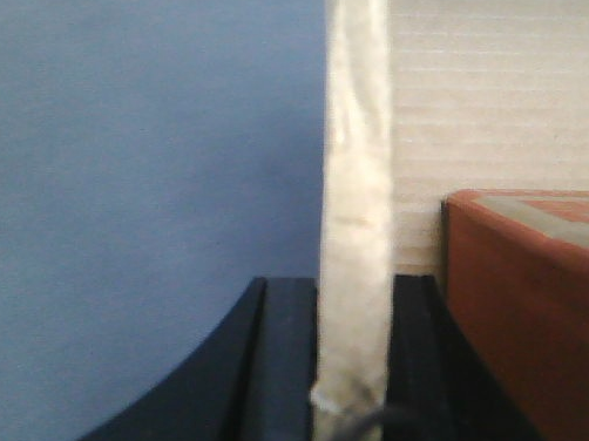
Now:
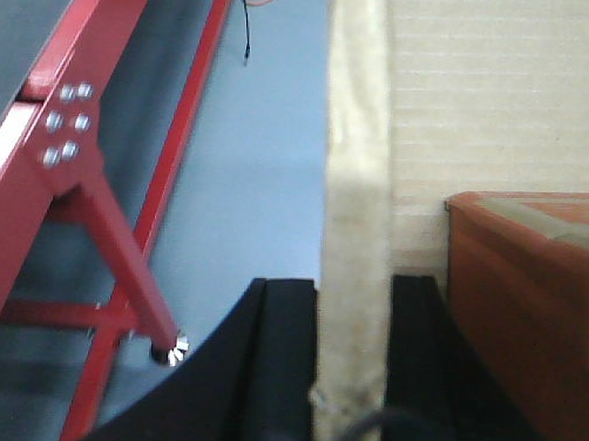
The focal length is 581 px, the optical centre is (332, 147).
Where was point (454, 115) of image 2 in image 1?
[452, 113]
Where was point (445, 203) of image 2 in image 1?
[443, 201]
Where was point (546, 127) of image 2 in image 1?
[543, 125]
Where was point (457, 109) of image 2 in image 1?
[455, 107]
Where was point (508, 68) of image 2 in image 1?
[506, 66]
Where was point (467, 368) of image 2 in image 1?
on the gripper
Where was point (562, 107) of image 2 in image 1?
[560, 105]
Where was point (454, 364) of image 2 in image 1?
on the gripper
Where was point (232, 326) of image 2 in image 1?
on the gripper
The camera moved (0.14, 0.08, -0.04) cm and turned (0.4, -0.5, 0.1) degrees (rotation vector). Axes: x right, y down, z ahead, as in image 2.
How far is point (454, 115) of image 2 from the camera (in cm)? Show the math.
In image 1: (452, 113)
Lens distortion: small
Without the rotation = (452, 113) rotated by (-0.4, 0.5, -0.1) degrees = (457, 117)
Shift in x = 457 − 454 = 3 px, too small to triangulate
Estimated depth ≈ 25.9 cm
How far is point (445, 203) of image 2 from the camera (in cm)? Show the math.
In image 1: (443, 201)
Lens distortion: small
Without the rotation = (443, 201) rotated by (-0.4, 0.5, -0.1) degrees = (448, 205)
Shift in x = 448 − 445 = 3 px, too small to triangulate
Estimated depth ≈ 24.8 cm
